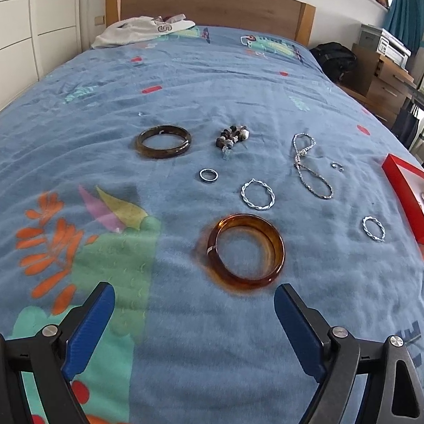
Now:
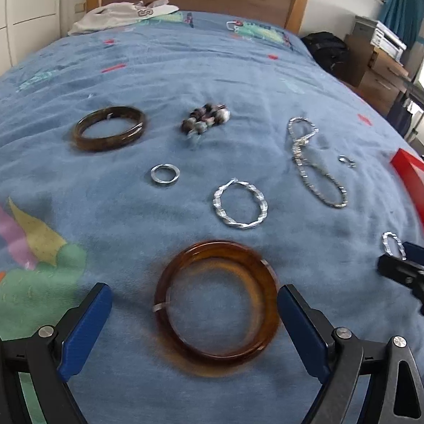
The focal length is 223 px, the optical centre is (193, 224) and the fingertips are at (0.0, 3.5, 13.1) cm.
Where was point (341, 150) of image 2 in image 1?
[334, 158]
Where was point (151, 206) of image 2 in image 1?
[201, 194]
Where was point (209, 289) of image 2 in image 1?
[240, 243]
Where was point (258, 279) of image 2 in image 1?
[269, 238]
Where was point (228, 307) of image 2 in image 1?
[251, 253]
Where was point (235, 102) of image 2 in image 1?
[252, 122]
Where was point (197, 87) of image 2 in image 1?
[223, 109]
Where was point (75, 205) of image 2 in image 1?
[153, 192]
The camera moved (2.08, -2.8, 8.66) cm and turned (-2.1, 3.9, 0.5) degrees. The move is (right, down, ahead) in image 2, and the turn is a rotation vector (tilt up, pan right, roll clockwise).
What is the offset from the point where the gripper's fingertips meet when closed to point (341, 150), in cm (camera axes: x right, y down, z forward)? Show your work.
Same point in image 1: (334, 158)
Lens distortion: significant, but it mostly cancels in the depth
With the camera's turn undone = (334, 158) rotated by (2.1, -3.9, -0.5) degrees = (314, 151)
Shift in x = 314 − 341 = -27 px
Pixels from centre = 314 − 193 = 121 px
Depth = (focal length × move right − pixels from centre × move ahead) ÷ shift = (223 × 2.08 − 121 × 8.66) ÷ (-27) = (463.84 − 1047.86) ÷ (-27) = -584.02 ÷ (-27) = 21.6 cm
Right of the camera ≈ 17.8 cm
Down from the camera ≈ -8.9 cm
Offset = (right, down, depth) − fingertips = (17.8, -8.9, 21.6) − (0.0, 3.5, 13.1) = (17.8, -12.4, 8.5) cm
Between the fingers? no
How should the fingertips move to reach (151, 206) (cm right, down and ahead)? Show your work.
Same point in image 1: (201, 194)
Lens distortion: small
With the camera's turn undone = (201, 194) rotated by (2.1, -3.9, -0.5) degrees = (186, 186)
Shift in x = 186 − 151 = 35 px
Pixels from centre = 186 − 193 = -7 px
Depth = (focal length × move right − pixels from centre × move ahead) ÷ shift = (223 × 2.08 − (-7) × 8.66) ÷ 35 = (463.84 − (-60.62)) ÷ 35 = 524.46 ÷ 35 = 15.0 cm
Right of the camera = (x − centre x) × depth ÷ focal length = (151 − 193) × 15.0 ÷ 223 = -2.8 cm
Down from the camera = (y − centre y) × depth ÷ focal length = (206 − 224) × 15.0 ÷ 223 = -1.2 cm
Offset = (right, down, depth) − fingertips = (-2.8, -1.2, 15.0) − (0.0, 3.5, 13.1) = (-2.8, -4.7, 1.9) cm
Between the fingers? no
